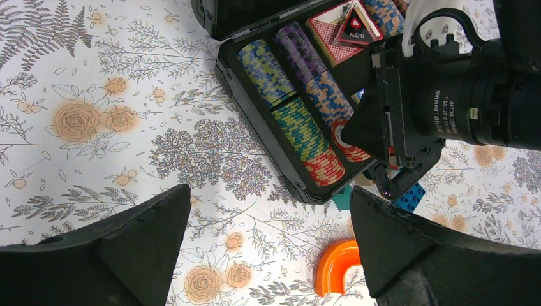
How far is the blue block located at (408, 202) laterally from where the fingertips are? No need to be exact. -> Right: 8 in
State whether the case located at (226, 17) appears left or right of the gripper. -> Left
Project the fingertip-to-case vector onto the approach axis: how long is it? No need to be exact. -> 8 in
